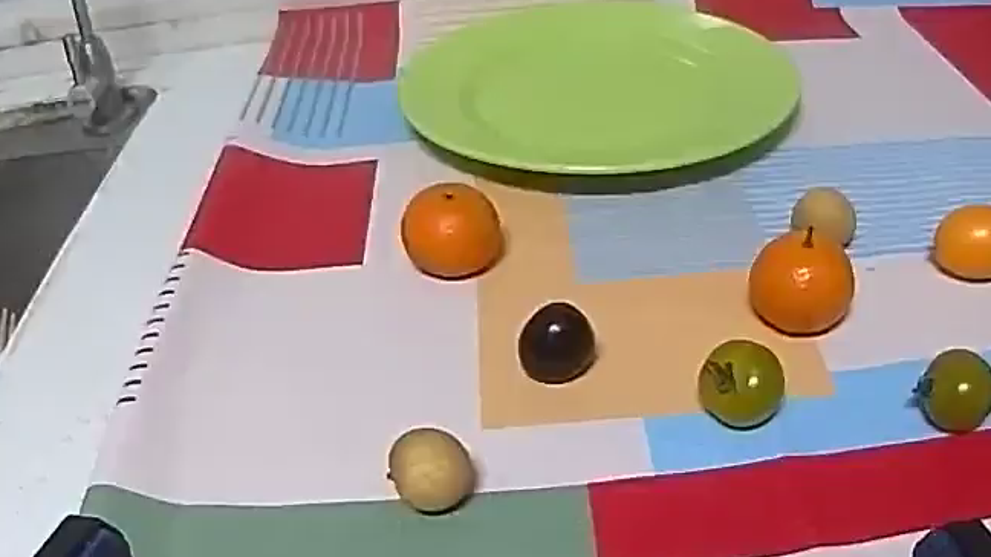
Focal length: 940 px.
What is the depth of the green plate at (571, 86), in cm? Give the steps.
Physical size ≈ 21.7 cm
Opposite edges: (398, 98), (796, 77)
Size in pixels = sqrt((796 - 398)^2 + (98 - 77)^2) = 399 px
Distance from the camera = focal length * physical size / size in pixels = 940 * 21.7 / 399 = 51.1 cm
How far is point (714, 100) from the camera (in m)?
0.50
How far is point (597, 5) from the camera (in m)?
0.58
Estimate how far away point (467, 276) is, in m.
0.39
